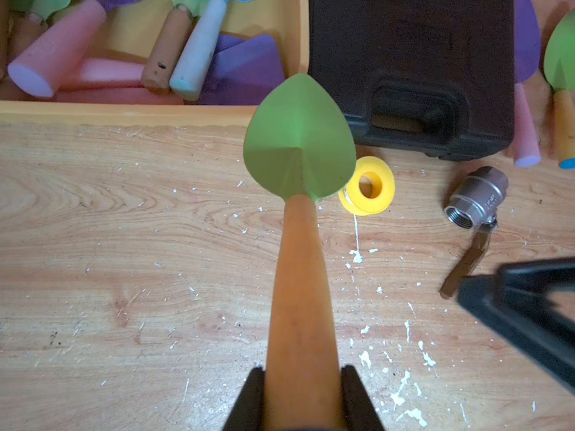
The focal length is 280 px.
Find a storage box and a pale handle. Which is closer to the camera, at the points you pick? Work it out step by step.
Storage box: pixel (275, 14), depth ≈ 28.9 cm
Pale handle: pixel (567, 137), depth ≈ 34.5 cm
Comparison: 28.9 < 34.5
Closer: storage box
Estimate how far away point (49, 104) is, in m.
0.196
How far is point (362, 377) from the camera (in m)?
0.308
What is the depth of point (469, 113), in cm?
27.3
